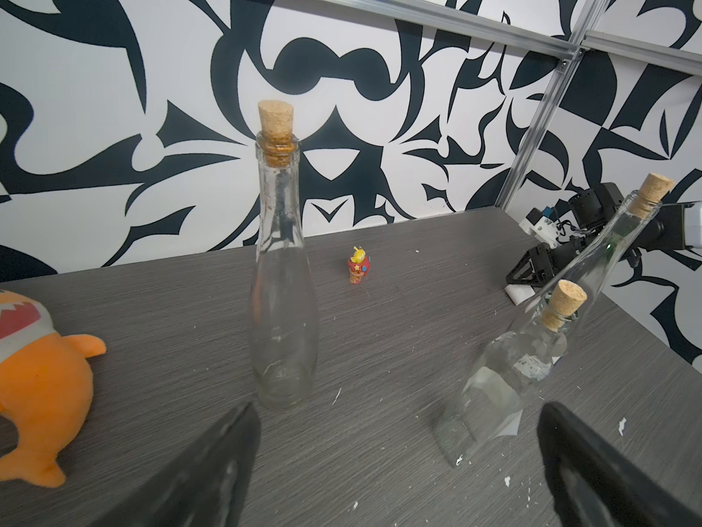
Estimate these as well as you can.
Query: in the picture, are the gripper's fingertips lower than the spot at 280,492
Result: no
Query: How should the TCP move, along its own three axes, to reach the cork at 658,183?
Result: right by 24.3 centimeters, then up by 1.9 centimeters, then forward by 20.5 centimeters
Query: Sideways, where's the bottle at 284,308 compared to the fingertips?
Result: left by 10.2 centimeters
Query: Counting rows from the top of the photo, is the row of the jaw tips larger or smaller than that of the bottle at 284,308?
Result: larger
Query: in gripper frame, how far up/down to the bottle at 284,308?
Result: down by 8.0 centimeters
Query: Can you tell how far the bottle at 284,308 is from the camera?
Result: 27.5 centimeters
